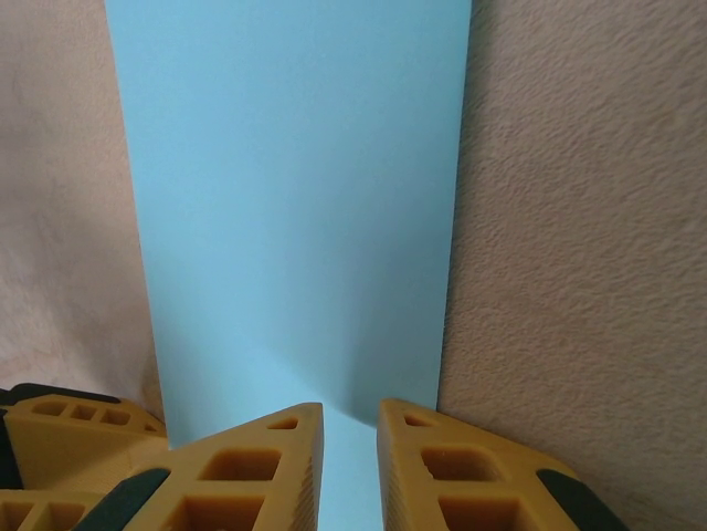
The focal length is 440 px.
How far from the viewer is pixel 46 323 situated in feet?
0.780

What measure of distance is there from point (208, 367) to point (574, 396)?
10.6 centimetres

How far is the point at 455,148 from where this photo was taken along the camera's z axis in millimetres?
65

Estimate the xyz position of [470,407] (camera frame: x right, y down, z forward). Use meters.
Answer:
(0.022, 0.026, 0.079)

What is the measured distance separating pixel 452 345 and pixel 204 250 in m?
0.071

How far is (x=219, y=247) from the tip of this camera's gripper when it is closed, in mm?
54

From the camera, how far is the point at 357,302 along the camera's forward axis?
88 millimetres

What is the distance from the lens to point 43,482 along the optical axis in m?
0.161

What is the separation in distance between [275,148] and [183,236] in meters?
0.046

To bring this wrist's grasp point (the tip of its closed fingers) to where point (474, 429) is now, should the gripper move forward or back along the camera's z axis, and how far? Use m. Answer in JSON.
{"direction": "back", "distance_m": 0.017}

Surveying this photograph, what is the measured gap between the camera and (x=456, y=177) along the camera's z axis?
0.218ft

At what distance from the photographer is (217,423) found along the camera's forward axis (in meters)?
0.143

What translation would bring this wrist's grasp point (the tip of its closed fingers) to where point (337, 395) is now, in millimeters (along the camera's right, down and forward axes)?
(-4, -3, 7)

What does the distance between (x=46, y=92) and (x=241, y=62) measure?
3.96 inches

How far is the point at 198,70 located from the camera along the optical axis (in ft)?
0.309

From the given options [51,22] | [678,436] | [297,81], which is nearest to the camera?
[678,436]

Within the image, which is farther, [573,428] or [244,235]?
[244,235]

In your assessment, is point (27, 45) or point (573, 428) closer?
point (573, 428)

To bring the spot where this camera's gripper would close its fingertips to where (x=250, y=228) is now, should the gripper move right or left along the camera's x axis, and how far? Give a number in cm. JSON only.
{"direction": "left", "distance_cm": 2.4}

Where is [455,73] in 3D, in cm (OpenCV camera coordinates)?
(1.5, -2.7, 6.1)

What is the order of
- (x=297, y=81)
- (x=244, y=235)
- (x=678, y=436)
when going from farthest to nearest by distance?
(x=244, y=235) > (x=297, y=81) > (x=678, y=436)

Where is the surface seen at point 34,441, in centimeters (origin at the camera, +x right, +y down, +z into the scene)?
(-11.6, 6.5, 15.8)

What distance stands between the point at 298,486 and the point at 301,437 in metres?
0.013

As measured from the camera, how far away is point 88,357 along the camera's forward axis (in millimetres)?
211

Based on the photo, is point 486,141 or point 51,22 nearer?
point 486,141

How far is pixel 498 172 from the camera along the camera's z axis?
0.062m

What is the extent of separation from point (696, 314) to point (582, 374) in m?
0.017
